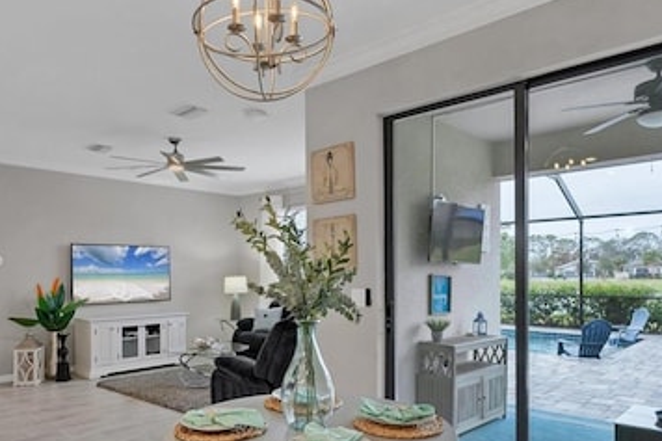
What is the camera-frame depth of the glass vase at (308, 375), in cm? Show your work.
Edges: (301, 321), (311, 423)
True size across the line of sight: about 34.1 cm
Apparent size = sqrt((311 - 301)^2 + (423 - 321)^2) = 102 px
Focal length: about 540 px
Depth = focal length * true size / apparent size = 540 * 34.1 / 102 = 180.5 cm
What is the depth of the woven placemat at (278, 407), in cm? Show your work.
Edges: (263, 403), (341, 407)
True size across the line of sight: about 30.1 cm
Apparent size = sqrt((341 - 263)^2 + (407 - 403)^2) = 78 px
Depth = focal length * true size / apparent size = 540 * 30.1 / 78 = 208.4 cm
